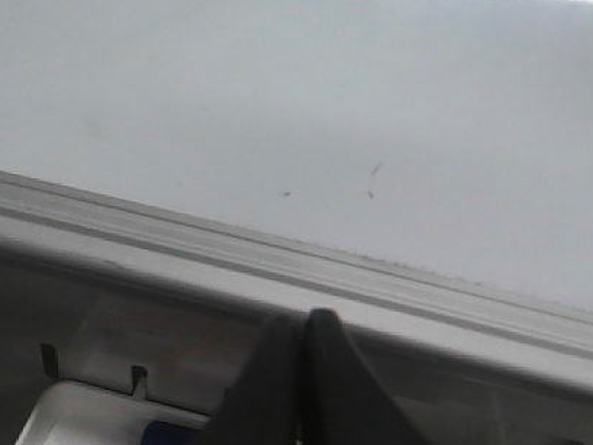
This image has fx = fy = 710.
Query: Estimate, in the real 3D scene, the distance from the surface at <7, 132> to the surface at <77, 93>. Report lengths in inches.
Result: 0.9 in
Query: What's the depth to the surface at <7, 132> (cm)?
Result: 21.1 cm
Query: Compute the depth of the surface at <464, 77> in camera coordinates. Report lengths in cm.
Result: 20.7 cm
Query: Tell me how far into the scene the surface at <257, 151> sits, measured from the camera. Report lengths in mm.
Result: 210 mm
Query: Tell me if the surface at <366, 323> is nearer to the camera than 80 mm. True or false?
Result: False
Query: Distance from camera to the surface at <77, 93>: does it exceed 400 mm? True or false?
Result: False
